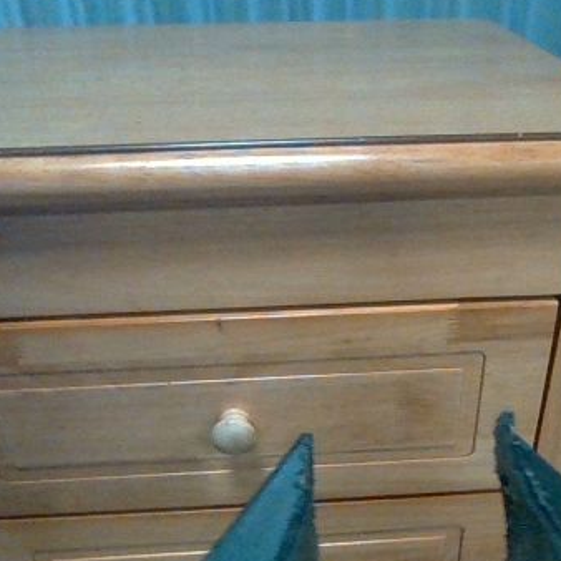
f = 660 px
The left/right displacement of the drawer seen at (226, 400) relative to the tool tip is 0.07 metres to the left.
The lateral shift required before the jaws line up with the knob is 0.07 metres to the left.
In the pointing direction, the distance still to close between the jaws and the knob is 0.21 metres.
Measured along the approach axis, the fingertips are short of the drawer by 0.23 metres.
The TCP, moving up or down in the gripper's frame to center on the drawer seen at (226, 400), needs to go 0.17 metres down.
